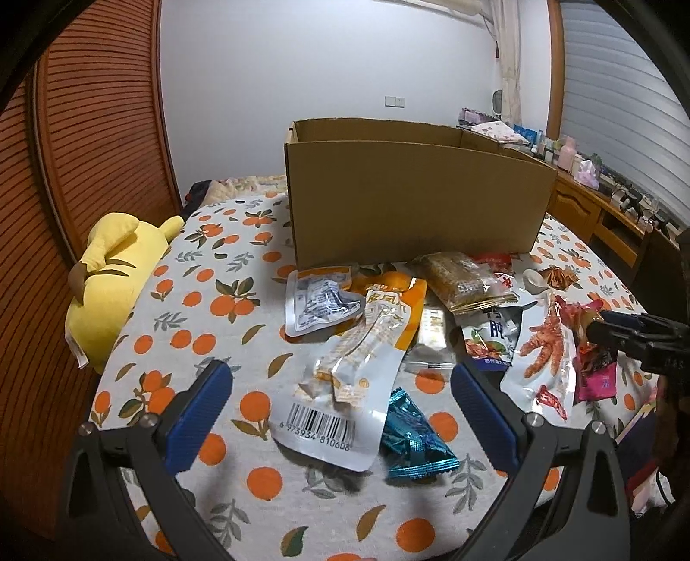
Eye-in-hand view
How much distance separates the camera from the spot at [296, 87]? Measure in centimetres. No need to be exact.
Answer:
around 156 centimetres
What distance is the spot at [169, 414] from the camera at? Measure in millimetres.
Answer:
around 64 millimetres
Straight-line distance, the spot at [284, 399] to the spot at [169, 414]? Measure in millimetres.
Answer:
around 90 millimetres
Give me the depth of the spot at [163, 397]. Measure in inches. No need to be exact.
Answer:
around 6 inches
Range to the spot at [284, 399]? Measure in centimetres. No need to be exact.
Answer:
around 15 centimetres
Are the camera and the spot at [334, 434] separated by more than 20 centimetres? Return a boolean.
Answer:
false
